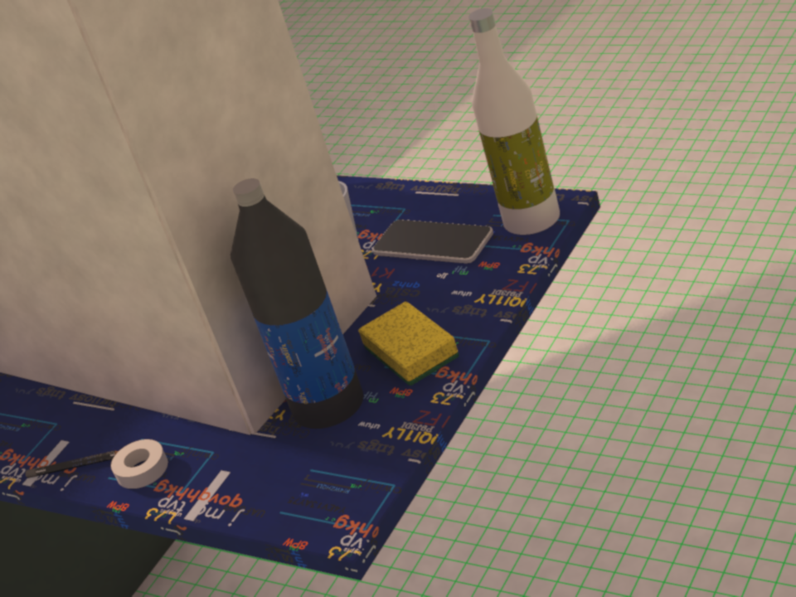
What's the depth of the pencil at (70, 464) in this frame, in metres? 1.81
Estimate the distance that separates the bottle at (511, 135) and the pencil at (70, 464). Report lengths in metres. 0.67
Looking at this photo, what's the depth of the point at (527, 565), in metres? 2.57
I need to know if the sponge at (409, 343) is closer than 3 meters to the camera. Yep
I'd like the distance from the camera to the phone at (433, 241). Report lengths in metres. 1.99
What is the depth value of the bottle at (511, 135), in metres? 1.88
Find which of the point at (45, 516) and the point at (60, 46) lies farther from the camera. point at (45, 516)
How far into the scene is the point at (97, 71), counting from the camera, in metres? 1.50
